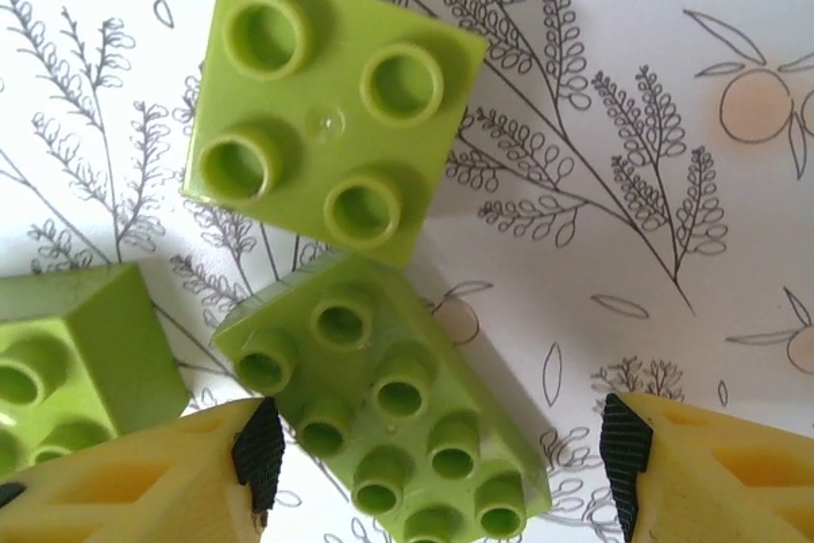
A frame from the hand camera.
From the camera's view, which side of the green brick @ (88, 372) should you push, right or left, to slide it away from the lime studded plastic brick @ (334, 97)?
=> Right
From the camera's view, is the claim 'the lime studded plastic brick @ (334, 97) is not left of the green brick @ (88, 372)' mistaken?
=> No
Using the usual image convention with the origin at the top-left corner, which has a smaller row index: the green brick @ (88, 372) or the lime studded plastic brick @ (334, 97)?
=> The lime studded plastic brick
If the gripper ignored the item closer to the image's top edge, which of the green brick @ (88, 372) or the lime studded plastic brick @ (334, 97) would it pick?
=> The green brick
